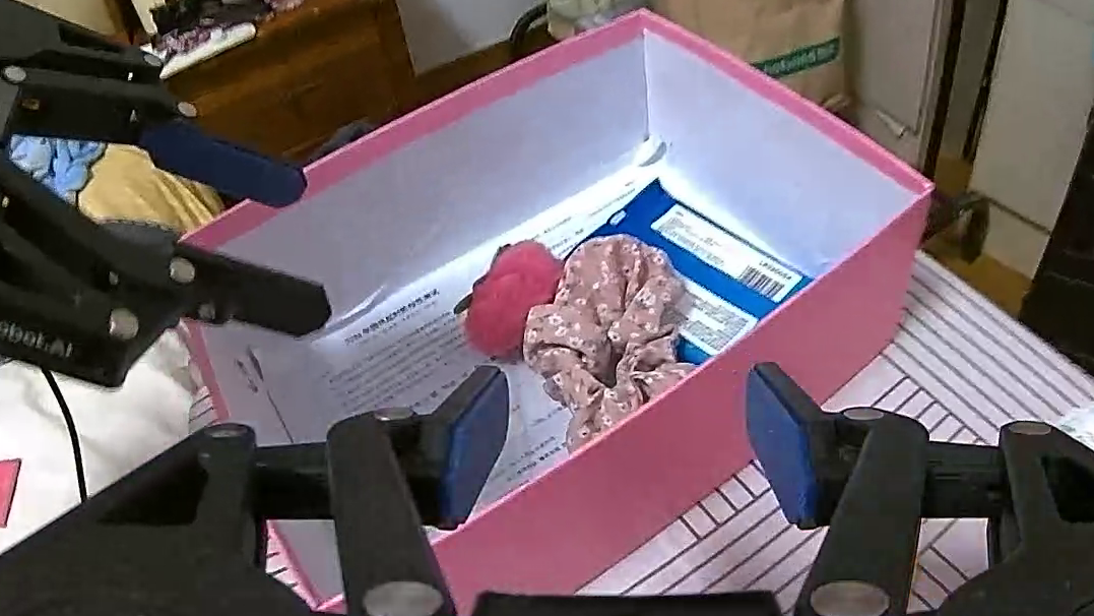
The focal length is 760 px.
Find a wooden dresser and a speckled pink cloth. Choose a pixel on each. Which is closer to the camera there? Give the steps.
Wooden dresser: at (327, 65), depth ≈ 113.7 cm
Speckled pink cloth: at (603, 345), depth ≈ 35.6 cm
Depths: 35.6 < 113.7
Answer: speckled pink cloth
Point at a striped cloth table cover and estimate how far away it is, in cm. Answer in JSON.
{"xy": [959, 368], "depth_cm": 36.7}
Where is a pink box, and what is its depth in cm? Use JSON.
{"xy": [445, 184], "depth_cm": 41.0}
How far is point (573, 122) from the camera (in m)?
0.445
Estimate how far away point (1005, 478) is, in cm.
7.8
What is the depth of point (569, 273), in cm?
37.6
